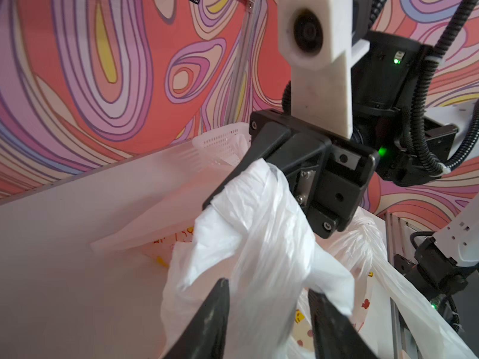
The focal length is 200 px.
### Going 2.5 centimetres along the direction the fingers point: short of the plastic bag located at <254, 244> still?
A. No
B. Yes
A

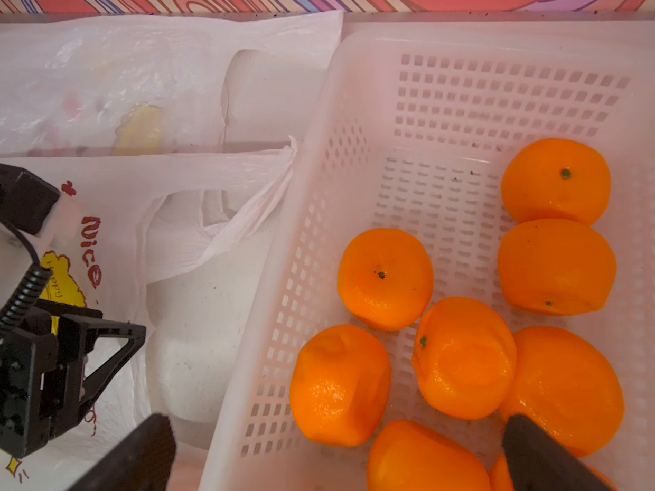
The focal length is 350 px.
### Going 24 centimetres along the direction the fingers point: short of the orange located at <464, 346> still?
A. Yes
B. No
B

